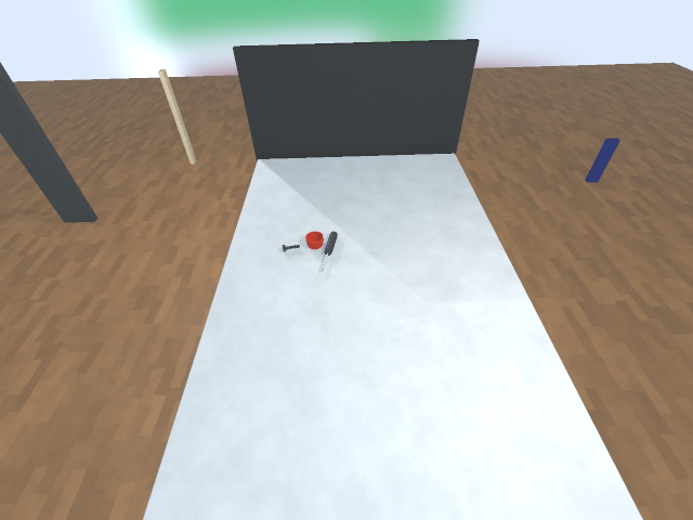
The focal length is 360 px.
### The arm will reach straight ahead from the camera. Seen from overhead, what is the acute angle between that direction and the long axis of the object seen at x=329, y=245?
roughly 11°

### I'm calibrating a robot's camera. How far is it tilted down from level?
roughly 44°

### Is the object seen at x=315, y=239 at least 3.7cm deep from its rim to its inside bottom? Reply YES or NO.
NO

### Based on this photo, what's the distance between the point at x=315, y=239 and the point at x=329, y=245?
roughly 5.6cm

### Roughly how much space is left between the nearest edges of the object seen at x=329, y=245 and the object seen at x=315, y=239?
roughly 1.0cm

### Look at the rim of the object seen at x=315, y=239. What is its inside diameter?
roughly 4.1cm

